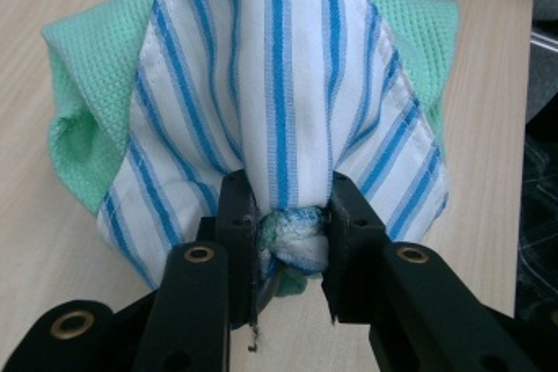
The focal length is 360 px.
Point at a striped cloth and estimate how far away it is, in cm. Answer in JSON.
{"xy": [273, 93], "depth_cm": 8.5}
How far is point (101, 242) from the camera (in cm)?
17.3
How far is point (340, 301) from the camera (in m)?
0.080
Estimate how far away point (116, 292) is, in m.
0.166
